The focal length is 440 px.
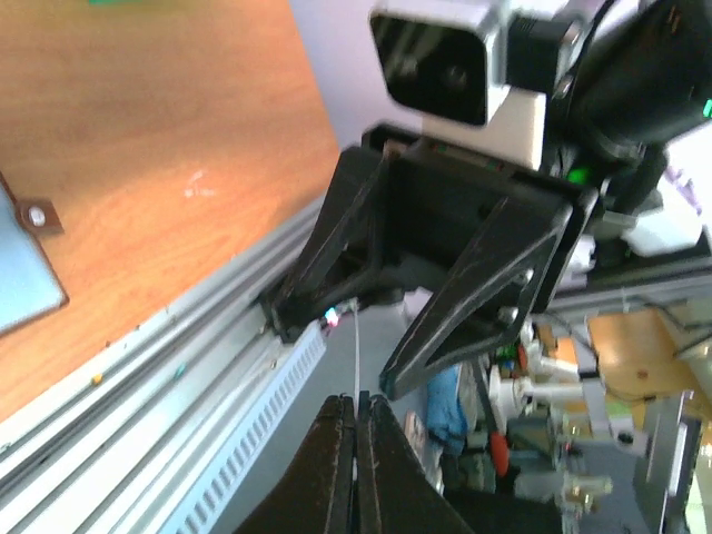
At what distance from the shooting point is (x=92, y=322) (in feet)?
0.947

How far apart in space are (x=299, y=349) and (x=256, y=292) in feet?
0.297

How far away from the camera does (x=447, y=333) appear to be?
0.141 meters

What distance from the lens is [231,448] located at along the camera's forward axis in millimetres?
374

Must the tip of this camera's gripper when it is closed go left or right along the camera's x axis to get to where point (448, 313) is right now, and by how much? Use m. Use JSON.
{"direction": "right", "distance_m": 0.030}

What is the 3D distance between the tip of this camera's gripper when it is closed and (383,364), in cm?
62.4

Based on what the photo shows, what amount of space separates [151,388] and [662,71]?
13.87 inches

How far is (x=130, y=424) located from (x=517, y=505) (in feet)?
4.235

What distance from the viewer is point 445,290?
0.142 m

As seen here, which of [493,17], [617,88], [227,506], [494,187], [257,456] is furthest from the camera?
[257,456]

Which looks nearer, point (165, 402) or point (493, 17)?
point (493, 17)

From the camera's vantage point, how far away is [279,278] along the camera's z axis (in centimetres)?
48.6

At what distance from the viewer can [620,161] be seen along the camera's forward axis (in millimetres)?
224

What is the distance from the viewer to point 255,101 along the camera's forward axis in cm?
52.0

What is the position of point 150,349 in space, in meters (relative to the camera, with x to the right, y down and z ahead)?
(-0.154, 0.066, 0.331)

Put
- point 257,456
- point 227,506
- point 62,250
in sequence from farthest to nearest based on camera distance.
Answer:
point 257,456 → point 227,506 → point 62,250

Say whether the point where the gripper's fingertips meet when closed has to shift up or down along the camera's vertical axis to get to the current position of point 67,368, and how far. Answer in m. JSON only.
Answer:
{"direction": "down", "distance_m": 0.031}

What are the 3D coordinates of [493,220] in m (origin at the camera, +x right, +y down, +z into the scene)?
(0.049, -0.015, 0.152)

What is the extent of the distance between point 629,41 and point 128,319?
33.5cm

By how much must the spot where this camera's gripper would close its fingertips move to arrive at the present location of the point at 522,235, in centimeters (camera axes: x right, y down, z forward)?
(5.7, -4.3, 5.1)

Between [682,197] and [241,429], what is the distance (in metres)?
0.423

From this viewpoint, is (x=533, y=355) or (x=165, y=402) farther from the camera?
(x=533, y=355)

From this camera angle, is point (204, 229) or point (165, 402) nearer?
point (165, 402)

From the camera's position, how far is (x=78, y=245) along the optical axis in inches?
11.41

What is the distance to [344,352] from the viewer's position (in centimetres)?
59.2

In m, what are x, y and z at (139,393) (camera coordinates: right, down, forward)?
(-0.153, 0.093, 0.310)

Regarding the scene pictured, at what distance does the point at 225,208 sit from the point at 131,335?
0.164m
